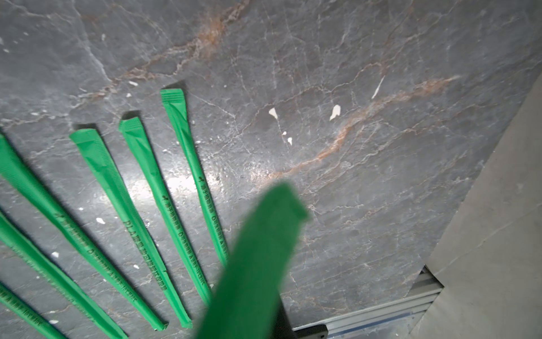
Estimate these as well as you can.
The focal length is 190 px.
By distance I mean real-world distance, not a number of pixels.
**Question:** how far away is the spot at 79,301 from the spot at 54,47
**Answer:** Around 209 mm, point to point.

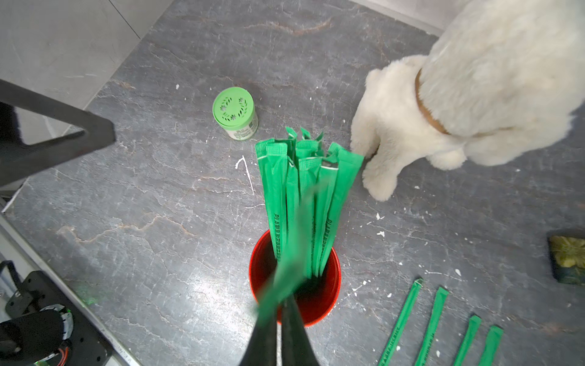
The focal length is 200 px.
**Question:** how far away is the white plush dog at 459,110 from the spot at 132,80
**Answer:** Around 541 mm, point to point.

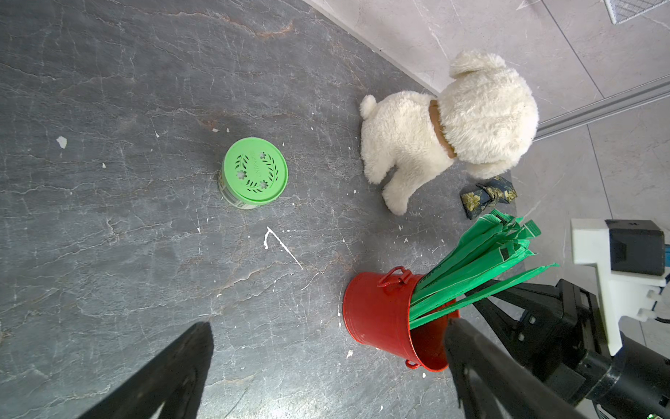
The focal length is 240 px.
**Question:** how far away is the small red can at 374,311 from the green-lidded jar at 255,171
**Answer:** Around 201 mm, point to point.

